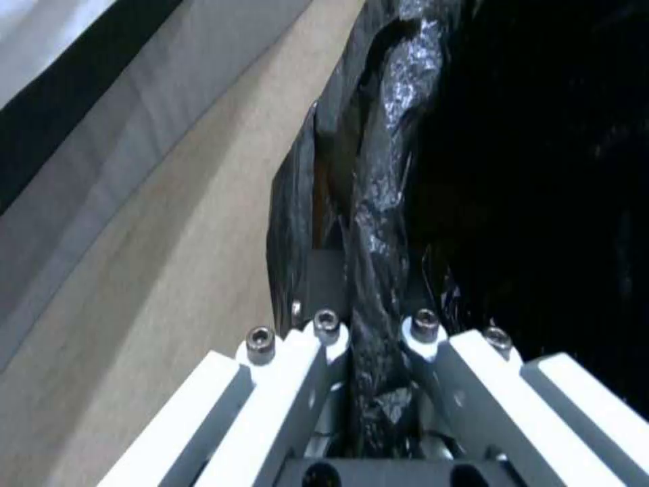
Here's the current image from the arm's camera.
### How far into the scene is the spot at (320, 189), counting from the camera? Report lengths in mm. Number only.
131

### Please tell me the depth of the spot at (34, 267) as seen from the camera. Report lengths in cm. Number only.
46.0

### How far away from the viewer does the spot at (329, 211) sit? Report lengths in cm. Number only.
12.8

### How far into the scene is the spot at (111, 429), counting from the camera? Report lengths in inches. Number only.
16.4

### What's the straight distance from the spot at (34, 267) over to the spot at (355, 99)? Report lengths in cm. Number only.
54.7

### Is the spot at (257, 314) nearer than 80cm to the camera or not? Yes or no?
yes

